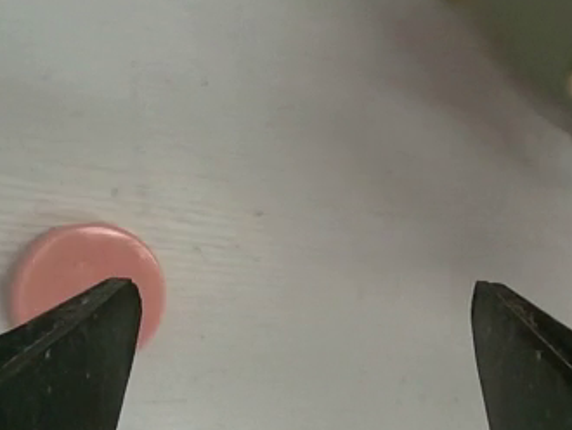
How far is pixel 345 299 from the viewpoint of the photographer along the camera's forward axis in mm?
335

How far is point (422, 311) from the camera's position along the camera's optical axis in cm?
36.1

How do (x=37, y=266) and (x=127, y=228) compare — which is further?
(x=127, y=228)

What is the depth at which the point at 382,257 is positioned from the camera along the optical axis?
0.348 metres

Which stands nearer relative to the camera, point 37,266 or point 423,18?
point 37,266

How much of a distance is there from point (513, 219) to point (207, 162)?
204mm

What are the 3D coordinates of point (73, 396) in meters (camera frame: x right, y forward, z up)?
(-0.036, 0.119, -0.031)

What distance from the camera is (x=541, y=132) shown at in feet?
1.402

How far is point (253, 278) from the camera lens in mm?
308

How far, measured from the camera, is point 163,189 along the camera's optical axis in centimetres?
28.9

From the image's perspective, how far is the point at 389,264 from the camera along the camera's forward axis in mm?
351

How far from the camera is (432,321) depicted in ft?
1.194

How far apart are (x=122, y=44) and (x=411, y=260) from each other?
181mm

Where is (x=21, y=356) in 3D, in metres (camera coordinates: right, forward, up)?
(-0.039, 0.103, -0.021)

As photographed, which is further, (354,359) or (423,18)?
(423,18)

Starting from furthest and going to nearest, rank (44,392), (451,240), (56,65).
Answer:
(451,240) > (56,65) > (44,392)

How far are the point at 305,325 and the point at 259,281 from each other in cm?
3.2

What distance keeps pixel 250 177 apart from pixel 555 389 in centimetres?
22.8

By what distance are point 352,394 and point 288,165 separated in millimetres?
116

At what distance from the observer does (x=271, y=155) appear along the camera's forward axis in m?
0.318

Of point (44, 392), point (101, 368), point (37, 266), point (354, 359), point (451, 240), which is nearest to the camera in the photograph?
point (44, 392)

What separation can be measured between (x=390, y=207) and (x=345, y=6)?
0.106 meters

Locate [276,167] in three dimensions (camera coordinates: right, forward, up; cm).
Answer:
(-0.4, 31.9, 2.2)
